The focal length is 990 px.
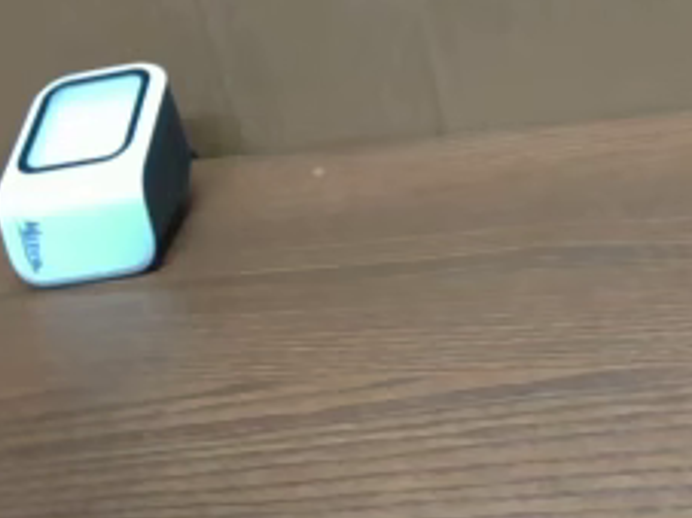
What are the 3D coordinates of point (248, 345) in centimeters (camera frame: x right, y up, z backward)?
(-4.6, -4.1, -48.9)

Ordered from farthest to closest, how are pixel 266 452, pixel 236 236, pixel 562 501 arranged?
pixel 236 236 → pixel 266 452 → pixel 562 501

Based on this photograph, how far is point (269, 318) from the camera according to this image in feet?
1.663

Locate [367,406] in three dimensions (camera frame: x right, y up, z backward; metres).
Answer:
(0.010, -0.062, -0.425)

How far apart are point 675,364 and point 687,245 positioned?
0.095 metres

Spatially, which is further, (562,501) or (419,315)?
(419,315)

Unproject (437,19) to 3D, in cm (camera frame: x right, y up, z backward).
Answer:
(5.9, 15.2, -61.8)

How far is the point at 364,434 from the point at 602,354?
105mm

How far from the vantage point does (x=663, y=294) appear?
1.449 ft

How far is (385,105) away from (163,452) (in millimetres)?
312

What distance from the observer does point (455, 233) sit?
0.536m

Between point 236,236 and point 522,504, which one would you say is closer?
point 522,504

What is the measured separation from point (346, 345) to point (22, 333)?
0.195 m

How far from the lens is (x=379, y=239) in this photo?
55.4cm

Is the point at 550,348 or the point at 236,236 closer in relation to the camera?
the point at 550,348

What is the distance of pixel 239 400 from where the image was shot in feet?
1.486

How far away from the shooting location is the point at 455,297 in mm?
481

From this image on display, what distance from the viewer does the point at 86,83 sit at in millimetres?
631

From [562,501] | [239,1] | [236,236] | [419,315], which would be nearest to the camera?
[562,501]

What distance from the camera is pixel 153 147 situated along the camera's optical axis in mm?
584

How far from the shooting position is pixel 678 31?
0.578m

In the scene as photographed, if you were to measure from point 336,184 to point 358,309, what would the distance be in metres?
0.153

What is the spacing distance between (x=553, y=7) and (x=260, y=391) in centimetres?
30.3
